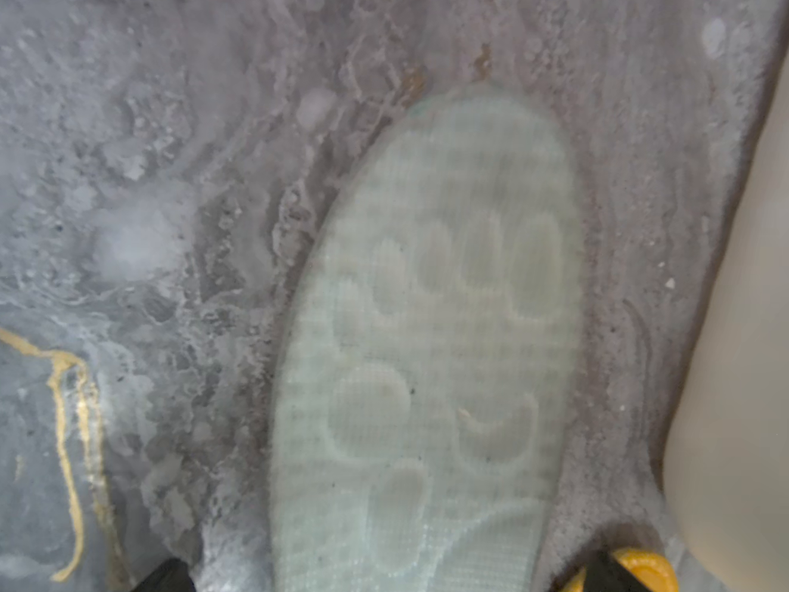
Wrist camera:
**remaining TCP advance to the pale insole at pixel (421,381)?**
3.2 cm

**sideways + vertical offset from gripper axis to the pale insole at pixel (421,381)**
right 0.9 cm, then up 3.0 cm

